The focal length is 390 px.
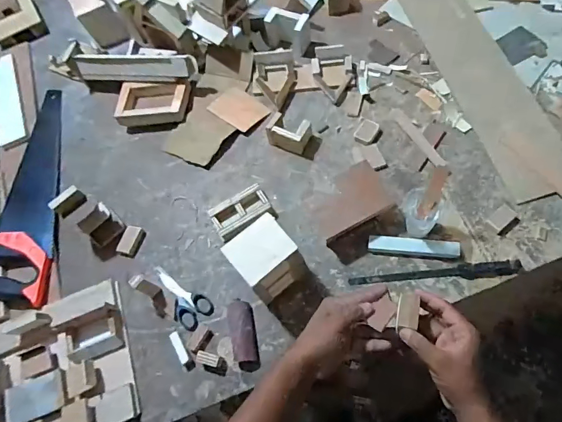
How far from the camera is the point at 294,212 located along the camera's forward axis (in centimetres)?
79.0

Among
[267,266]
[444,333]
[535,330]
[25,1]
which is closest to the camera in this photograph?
[444,333]

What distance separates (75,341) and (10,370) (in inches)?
5.11

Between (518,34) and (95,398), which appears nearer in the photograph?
(95,398)

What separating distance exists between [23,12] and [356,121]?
3.102 ft

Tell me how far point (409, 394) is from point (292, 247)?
889 millimetres

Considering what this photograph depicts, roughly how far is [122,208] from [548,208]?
2.790 feet

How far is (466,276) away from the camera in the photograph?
2.215 ft

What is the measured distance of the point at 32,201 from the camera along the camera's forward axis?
0.872m

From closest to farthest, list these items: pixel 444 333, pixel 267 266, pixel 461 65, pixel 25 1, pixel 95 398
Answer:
pixel 444 333 < pixel 267 266 < pixel 95 398 < pixel 461 65 < pixel 25 1

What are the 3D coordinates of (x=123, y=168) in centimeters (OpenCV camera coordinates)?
(-33.6, -9.2, 89.4)

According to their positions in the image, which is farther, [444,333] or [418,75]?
[418,75]

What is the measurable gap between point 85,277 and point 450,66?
0.910 metres

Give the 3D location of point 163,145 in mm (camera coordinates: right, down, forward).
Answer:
(-253, -145, 900)

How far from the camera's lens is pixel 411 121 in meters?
0.842

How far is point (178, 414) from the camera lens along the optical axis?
672 mm

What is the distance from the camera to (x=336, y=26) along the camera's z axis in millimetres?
992

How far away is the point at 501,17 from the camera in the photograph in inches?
36.79

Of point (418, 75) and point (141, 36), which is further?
point (141, 36)

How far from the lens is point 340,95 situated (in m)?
0.887

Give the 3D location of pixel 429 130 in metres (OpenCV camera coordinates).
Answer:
(0.324, -0.174, 0.819)

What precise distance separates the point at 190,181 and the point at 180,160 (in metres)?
0.058

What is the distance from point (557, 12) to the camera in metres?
0.916
